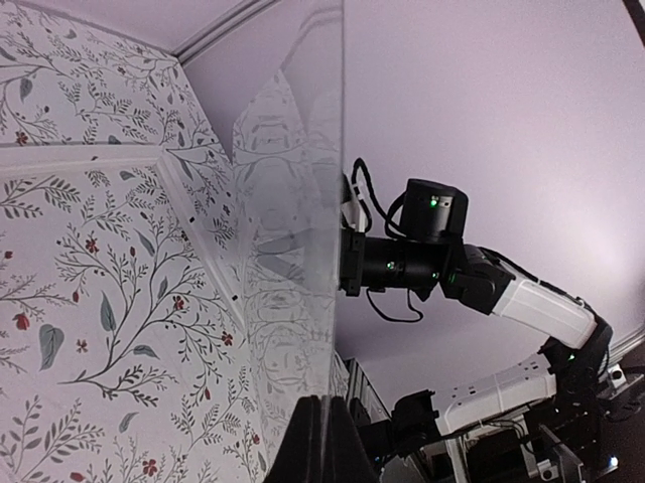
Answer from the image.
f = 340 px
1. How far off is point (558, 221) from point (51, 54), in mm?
845
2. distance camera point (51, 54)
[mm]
254
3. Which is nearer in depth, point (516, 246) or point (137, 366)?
point (137, 366)
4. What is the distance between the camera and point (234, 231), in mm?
492
